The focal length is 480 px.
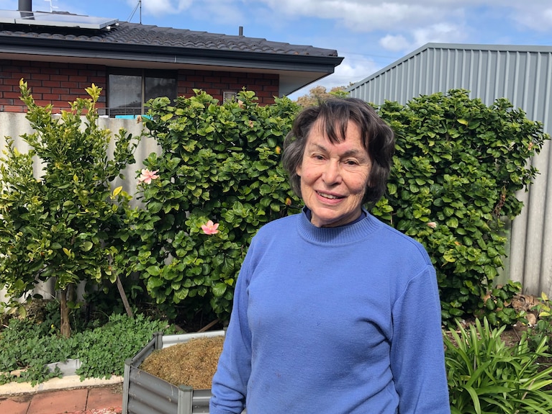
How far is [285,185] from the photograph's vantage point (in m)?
3.50

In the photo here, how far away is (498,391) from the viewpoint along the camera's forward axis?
2262 mm

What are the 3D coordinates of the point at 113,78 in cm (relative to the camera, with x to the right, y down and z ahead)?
(-250, -197, 737)

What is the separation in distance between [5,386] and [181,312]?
1.32m

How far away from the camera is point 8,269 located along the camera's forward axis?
3327 millimetres

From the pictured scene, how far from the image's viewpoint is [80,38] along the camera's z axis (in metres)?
6.37

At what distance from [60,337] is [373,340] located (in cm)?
308

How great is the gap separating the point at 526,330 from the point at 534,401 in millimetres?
1404

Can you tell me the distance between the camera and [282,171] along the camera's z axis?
354 cm

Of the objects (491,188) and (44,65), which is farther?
(44,65)

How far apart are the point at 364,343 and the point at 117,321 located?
9.66 feet

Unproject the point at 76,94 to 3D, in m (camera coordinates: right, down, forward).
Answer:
(-2.92, -1.64, 7.00)

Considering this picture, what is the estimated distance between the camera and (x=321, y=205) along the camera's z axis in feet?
4.70

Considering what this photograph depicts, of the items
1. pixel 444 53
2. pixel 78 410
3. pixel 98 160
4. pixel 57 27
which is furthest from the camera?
pixel 444 53

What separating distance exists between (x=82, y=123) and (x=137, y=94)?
11.9 ft

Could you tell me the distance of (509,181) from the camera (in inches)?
167

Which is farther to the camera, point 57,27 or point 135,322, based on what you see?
point 57,27

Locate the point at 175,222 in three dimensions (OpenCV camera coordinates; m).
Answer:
(-0.77, 0.12, 3.67)

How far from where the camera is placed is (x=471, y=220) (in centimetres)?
398

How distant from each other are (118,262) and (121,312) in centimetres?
60

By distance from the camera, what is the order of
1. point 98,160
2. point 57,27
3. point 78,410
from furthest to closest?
1. point 57,27
2. point 98,160
3. point 78,410

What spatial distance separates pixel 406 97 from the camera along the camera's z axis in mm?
10769

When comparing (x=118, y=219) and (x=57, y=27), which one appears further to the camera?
(x=57, y=27)
